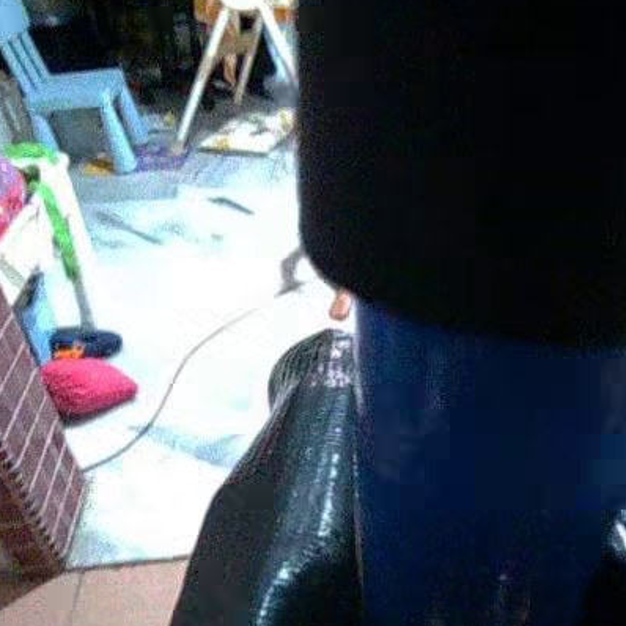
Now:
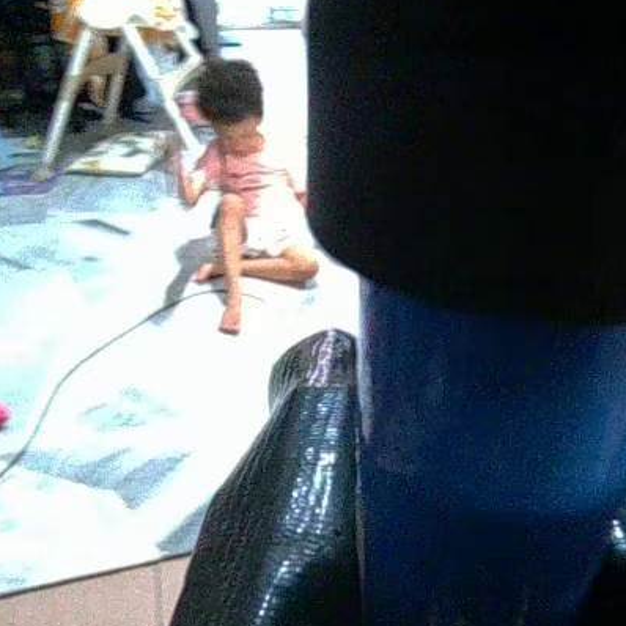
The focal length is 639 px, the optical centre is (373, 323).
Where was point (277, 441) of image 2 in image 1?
on the gripper
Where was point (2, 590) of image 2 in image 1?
[128, 558]
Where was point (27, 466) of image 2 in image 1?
[153, 438]
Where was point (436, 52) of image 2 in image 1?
on the gripper
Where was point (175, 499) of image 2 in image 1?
hidden
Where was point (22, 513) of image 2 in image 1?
[148, 485]
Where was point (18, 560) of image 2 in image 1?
[142, 530]
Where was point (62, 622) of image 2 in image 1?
hidden
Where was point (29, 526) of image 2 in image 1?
[153, 498]
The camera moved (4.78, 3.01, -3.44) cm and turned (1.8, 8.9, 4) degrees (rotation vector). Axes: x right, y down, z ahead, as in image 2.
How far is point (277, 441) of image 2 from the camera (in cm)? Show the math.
Same point in image 1: it moves with the camera, so can't triangulate
Depth by eye: about 6.6 cm
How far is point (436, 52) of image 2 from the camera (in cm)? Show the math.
Same point in image 1: it moves with the camera, so can't triangulate
Depth by eye: about 4.5 cm
